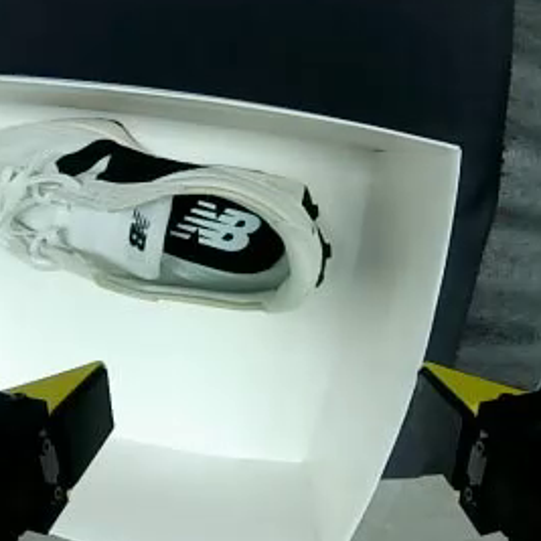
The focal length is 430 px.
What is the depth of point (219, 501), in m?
0.297
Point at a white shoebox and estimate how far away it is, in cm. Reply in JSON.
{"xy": [240, 462], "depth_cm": 35.0}
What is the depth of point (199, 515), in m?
0.276
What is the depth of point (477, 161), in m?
0.333
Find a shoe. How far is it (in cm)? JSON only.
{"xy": [73, 197], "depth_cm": 24.2}
